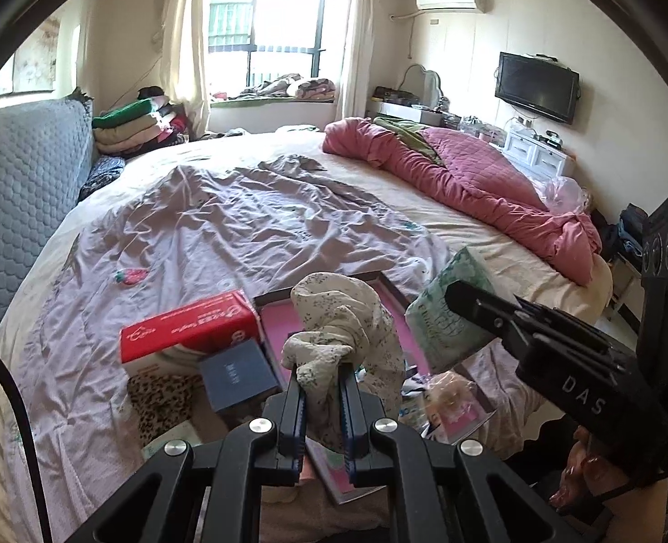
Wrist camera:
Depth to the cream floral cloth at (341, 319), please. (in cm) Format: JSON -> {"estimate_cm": 12.5}
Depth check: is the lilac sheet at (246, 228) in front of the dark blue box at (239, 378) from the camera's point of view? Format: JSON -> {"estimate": false}
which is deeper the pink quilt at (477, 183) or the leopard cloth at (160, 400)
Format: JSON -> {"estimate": "pink quilt"}
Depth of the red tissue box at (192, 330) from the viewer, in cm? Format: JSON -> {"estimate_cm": 28.6}
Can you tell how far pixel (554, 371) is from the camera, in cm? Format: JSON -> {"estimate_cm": 7.1}
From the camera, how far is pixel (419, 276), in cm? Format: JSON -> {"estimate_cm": 52.5}
